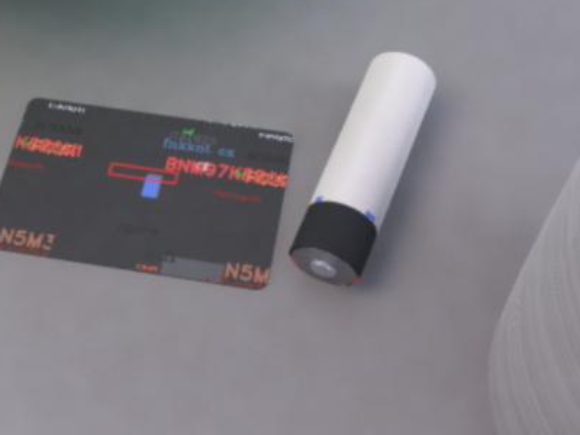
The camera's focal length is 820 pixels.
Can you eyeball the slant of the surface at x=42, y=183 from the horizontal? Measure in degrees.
0
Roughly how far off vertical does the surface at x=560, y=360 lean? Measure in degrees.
3
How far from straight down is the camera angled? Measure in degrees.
28
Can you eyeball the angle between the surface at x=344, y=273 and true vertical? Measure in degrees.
0
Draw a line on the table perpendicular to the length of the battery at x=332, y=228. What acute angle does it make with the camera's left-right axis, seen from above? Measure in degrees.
19
